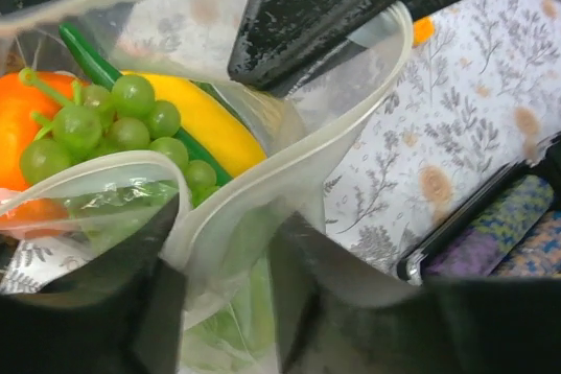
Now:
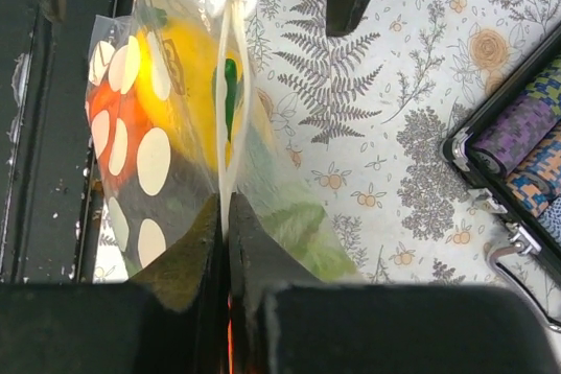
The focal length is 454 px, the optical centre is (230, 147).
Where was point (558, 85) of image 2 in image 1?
[501, 223]
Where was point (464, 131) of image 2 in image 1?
[418, 252]
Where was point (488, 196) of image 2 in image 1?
hidden
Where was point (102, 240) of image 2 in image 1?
out of view
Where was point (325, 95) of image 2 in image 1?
hidden
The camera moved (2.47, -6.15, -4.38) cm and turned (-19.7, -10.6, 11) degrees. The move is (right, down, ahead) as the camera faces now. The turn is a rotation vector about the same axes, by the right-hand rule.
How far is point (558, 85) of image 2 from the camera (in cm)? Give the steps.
In image 1: (501, 223)
Lens distortion: small
With the camera's turn undone = (501, 223) rotated by (19.7, 10.6, -11) degrees = (635, -7)
Shift in y = -7 - 85 = -92 px
Pixels from centre = -7 - 147 = -154 px
Depth = (focal length * move down - pixels from centre * move ahead) / shift = (454 * (-6.15) - (-154) * (-4.38)) / (-92) = (-2792.1 - 674.52) / (-92) = -3466.62 / (-92) = 37.7 cm
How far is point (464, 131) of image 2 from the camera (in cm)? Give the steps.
In image 1: (418, 252)
Lens distortion: small
With the camera's turn undone = (418, 252) rotated by (19.7, 10.6, -11) degrees = (528, 47)
Shift in y = 47 - 131 = -84 px
Pixels from centre = 47 - 147 = -100 px
Depth = (focal length * move down - pixels from centre * move ahead) / shift = (454 * (-6.15) - (-100) * (-4.38)) / (-84) = (-2792.1 - 438) / (-84) = -3230.1 / (-84) = 38.5 cm
